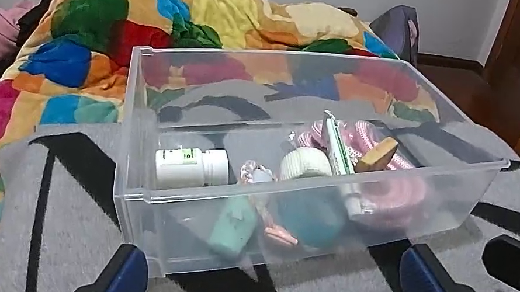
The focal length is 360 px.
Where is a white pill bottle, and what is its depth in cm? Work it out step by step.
Pixel: (190, 167)
Opposite edges: (155, 169), (229, 165)
Size in pixels = sqrt((229 - 155)**2 + (169 - 165)**2) = 74 px
Physical size ~ 4.9 cm
Distance = focal length * physical size / size in pixels = 360 * 4.9 / 74 = 23.8 cm
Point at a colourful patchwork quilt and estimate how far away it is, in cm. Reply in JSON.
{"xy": [90, 20], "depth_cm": 58.8}
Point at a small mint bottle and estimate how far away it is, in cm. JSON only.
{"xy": [234, 234], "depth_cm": 18.3}
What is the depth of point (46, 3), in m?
0.70
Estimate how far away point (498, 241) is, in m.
0.12
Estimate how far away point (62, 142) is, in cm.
26.7
